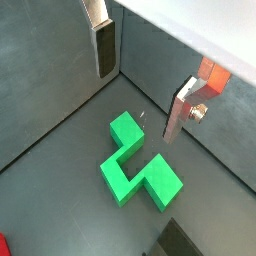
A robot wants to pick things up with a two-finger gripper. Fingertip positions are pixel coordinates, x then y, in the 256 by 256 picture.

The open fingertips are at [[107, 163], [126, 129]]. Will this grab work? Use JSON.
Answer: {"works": false, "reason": "too_narrow"}

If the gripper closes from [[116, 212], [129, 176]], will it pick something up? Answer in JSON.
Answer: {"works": true}

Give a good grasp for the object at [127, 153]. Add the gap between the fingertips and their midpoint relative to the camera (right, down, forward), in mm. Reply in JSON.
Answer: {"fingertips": [[105, 194], [127, 173]], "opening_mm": 51, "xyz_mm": [-16, 77, 293]}

